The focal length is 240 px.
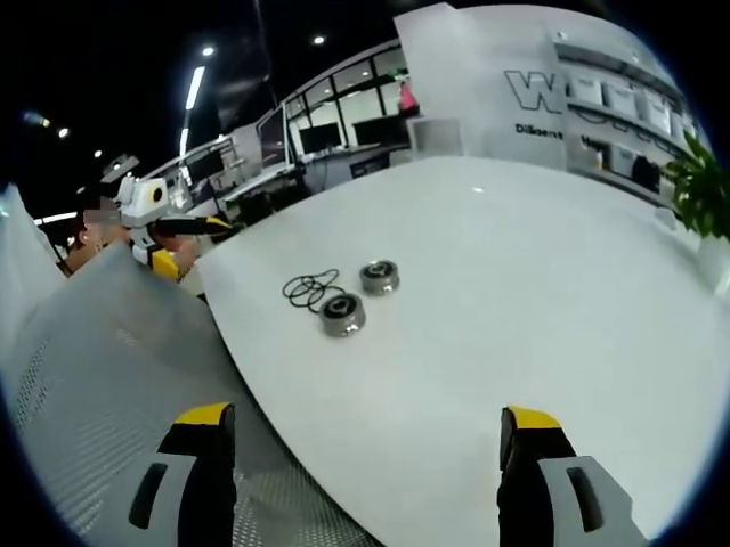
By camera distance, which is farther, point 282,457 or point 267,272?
point 267,272

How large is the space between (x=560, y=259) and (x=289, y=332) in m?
0.342

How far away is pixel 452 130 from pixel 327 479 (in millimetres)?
1967

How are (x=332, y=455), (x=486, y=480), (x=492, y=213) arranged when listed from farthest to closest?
(x=492, y=213) > (x=332, y=455) > (x=486, y=480)

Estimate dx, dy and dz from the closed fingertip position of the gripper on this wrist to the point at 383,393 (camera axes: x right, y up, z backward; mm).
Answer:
(7, -12, -37)

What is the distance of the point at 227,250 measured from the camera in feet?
1.648

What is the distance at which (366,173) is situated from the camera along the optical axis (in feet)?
7.107

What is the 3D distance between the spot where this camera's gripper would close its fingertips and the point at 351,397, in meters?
0.045

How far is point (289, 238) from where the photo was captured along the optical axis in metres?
0.450

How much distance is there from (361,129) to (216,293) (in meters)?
3.729

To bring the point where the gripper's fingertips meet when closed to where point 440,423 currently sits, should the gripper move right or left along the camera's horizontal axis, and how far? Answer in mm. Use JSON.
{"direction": "right", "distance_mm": 43}

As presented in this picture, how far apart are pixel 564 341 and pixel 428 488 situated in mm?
160

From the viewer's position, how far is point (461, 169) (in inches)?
28.62

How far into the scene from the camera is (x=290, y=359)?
20.5cm

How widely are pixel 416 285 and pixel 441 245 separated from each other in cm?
9.4

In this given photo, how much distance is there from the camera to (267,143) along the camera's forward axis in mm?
779

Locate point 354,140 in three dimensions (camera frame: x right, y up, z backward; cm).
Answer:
(-23.7, 258.7, -354.9)

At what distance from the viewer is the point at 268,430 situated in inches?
6.43

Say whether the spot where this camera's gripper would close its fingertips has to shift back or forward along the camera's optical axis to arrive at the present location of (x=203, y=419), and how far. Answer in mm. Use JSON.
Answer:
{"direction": "back", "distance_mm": 48}

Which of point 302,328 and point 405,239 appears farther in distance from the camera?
point 405,239

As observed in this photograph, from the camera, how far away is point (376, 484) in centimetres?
11.0

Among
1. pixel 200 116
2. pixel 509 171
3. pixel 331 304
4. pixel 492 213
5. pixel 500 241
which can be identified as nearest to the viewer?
pixel 331 304

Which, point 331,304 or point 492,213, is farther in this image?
point 492,213

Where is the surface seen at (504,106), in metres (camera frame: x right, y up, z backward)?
(1.336, 1.812, -1.545)

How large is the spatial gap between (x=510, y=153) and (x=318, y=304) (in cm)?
125.2

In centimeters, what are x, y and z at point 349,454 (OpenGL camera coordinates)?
(-1.2, -10.5, -13.0)

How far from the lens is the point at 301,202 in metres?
0.694
